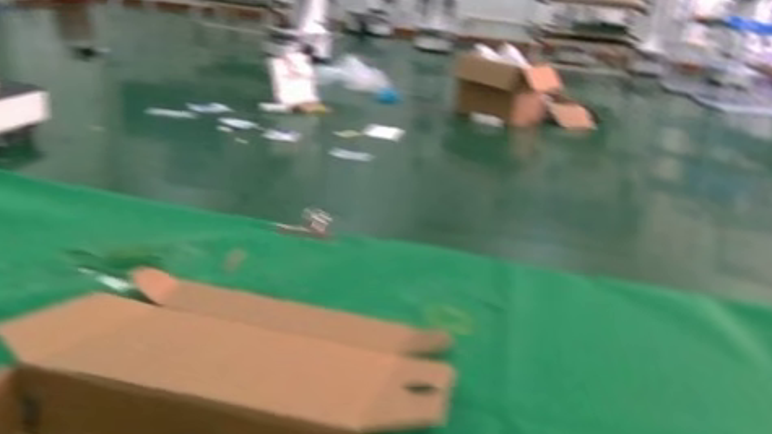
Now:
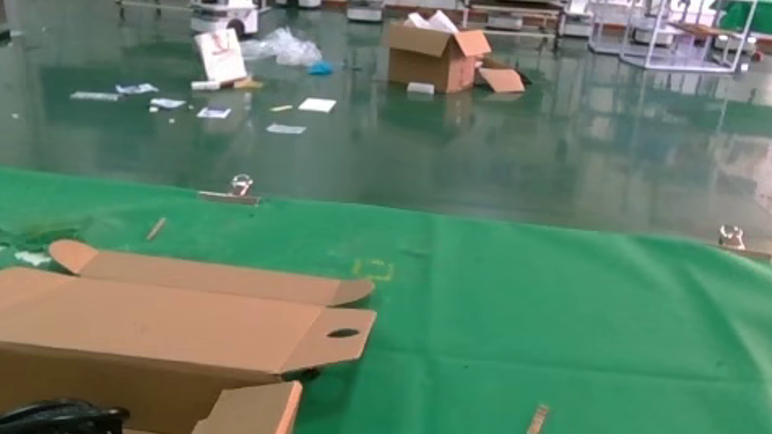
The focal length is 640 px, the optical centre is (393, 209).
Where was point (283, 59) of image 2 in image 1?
[351, 85]
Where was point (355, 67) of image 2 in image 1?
[422, 96]
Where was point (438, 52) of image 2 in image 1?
[506, 85]
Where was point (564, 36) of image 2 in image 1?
[636, 74]
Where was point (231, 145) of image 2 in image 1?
[296, 168]
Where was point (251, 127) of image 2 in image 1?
[317, 151]
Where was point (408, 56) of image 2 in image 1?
[476, 87]
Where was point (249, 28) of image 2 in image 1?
[320, 53]
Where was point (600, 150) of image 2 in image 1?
[668, 191]
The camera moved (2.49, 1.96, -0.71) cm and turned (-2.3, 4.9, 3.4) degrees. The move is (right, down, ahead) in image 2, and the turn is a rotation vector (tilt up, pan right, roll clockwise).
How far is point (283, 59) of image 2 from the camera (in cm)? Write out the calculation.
Same point in image 1: (351, 85)
Lens distortion: small
With the camera's turn undone = (351, 85) rotated by (2.3, -4.9, -3.4) degrees = (287, 61)
Disparity in x = 287 − 283 = 4 px, too small to triangulate
Estimated depth ≈ 453.4 cm
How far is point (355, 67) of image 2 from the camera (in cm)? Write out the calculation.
Same point in image 1: (422, 96)
Lens distortion: small
With the camera's turn undone = (422, 96) rotated by (2.3, -4.9, -3.4) degrees = (360, 69)
Disparity in x = 360 − 355 = 5 px, too small to triangulate
Estimated depth ≈ 448.2 cm
